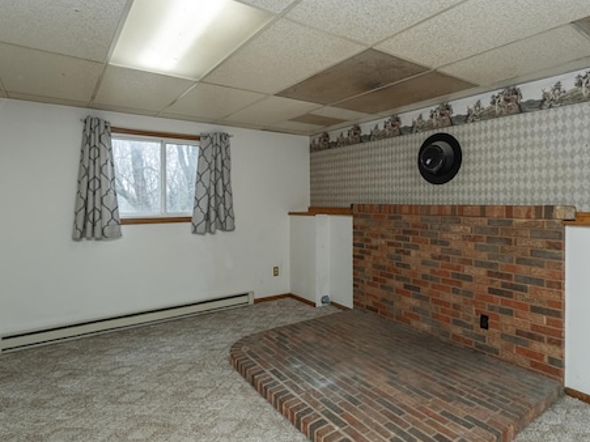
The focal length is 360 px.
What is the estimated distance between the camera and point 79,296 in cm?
371

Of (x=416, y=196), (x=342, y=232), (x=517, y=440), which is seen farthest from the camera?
(x=342, y=232)

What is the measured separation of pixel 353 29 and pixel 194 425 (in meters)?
2.42

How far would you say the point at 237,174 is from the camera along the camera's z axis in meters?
4.49

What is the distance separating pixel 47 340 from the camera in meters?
3.53

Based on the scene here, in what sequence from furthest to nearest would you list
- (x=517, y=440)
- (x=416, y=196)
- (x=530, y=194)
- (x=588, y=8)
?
(x=416, y=196), (x=530, y=194), (x=517, y=440), (x=588, y=8)

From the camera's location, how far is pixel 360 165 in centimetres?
419

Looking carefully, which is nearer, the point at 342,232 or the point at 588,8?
the point at 588,8

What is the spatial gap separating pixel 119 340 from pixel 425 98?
363 cm

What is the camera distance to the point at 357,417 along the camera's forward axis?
206 centimetres

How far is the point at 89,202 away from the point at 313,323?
247cm

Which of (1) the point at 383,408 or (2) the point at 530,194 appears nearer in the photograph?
(1) the point at 383,408

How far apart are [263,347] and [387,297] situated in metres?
1.36

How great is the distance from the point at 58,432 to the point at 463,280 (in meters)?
2.91

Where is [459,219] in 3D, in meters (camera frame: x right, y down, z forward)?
(1.42, -0.02, 2.93)

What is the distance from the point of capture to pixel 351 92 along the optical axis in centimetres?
298

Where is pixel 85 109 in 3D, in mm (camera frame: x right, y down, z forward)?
(-2053, -1122, 3659)

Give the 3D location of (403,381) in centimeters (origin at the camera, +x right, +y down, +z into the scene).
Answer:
(75, 108, 243)

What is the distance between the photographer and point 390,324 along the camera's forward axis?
3.49 meters

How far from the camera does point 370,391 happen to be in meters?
2.32

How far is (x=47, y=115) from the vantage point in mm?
3507

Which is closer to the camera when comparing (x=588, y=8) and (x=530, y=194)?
(x=588, y=8)

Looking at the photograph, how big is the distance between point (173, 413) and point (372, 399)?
1.22m
